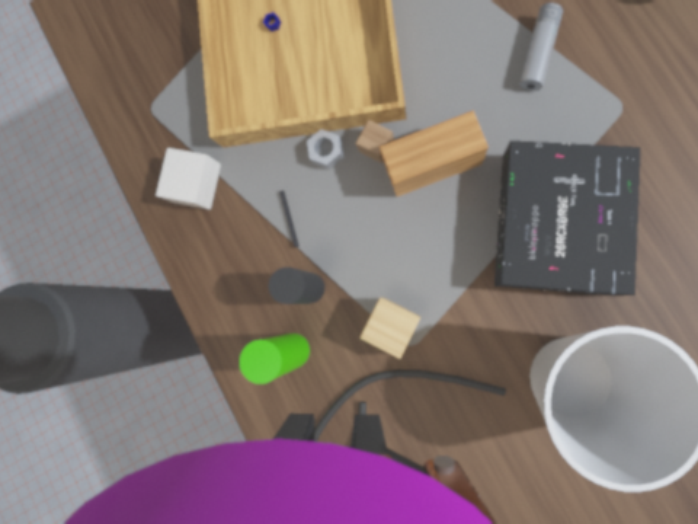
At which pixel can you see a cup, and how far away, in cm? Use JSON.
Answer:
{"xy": [623, 406], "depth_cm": 29.6}

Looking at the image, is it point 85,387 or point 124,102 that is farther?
point 85,387

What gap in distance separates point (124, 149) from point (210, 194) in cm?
9.5

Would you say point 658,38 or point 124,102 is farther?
point 124,102

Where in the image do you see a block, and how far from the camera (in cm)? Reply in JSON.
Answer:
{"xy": [372, 140], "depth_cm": 34.8}

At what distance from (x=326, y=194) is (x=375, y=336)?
12.8 centimetres

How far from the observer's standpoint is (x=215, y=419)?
3.519ft

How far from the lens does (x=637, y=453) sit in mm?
254

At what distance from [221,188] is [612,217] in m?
0.31

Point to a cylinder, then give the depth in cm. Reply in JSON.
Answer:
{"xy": [274, 357], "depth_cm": 30.0}

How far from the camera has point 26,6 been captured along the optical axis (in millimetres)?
1270

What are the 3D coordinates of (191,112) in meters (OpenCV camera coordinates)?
(-0.136, -0.130, 0.402)

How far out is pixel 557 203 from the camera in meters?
0.31

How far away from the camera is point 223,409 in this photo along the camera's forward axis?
107.2 centimetres

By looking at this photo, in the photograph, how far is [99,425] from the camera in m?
1.12

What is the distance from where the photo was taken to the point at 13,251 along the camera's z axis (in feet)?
3.96

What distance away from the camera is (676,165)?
0.33 meters

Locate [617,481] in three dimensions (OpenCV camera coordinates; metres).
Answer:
(0.149, 0.122, 0.233)

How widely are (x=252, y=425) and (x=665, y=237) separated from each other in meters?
0.36
